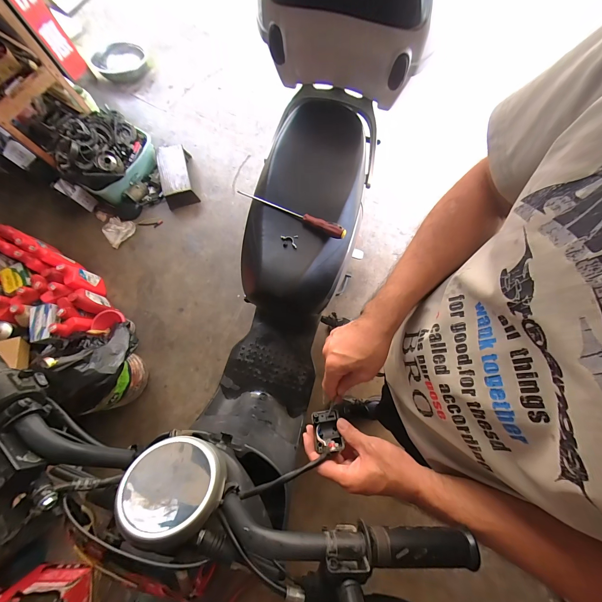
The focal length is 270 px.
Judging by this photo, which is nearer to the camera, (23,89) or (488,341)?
(488,341)

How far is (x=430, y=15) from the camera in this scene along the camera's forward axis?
0.54 meters

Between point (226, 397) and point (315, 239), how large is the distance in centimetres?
73.4

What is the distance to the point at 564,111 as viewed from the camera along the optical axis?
0.23 meters

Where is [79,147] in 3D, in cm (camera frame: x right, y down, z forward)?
(-121.9, -84.3, 149.4)

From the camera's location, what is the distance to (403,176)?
4.126 ft

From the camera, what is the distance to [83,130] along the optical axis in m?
1.50

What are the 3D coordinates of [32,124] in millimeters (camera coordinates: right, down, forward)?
(-1644, -1078, 1660)

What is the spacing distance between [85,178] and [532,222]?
2085 mm

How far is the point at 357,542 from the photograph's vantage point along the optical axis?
10.74 inches

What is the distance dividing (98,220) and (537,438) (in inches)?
88.88

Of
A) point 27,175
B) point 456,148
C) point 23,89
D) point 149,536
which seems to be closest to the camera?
point 149,536

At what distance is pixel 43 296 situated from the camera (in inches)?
52.81

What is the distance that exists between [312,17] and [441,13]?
277 mm

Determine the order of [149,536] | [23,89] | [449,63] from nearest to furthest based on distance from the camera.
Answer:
[149,536]
[449,63]
[23,89]

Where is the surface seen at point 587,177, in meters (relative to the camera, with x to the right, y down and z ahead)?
(0.190, -0.082, 0.180)

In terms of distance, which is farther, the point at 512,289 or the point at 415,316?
the point at 415,316

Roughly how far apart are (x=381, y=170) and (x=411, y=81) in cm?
56.3

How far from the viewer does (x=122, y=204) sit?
1.76m

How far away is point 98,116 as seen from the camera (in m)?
1.58

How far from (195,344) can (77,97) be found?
158.8 cm

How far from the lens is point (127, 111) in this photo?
7.062 ft

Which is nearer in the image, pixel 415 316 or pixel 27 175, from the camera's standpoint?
pixel 415 316
